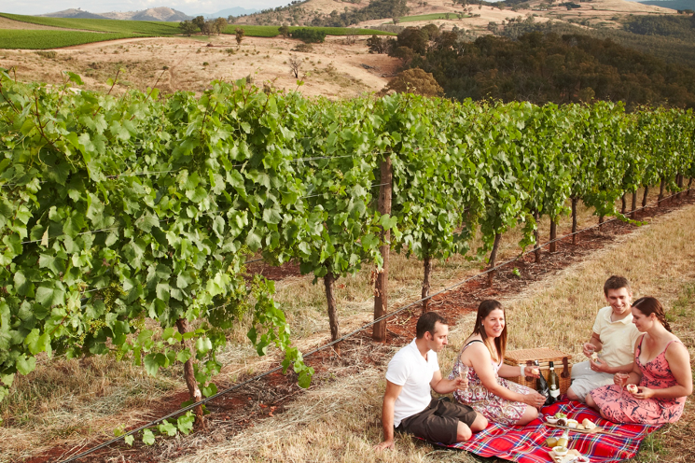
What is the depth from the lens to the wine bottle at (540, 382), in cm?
428.5
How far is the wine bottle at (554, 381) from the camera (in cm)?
429.3
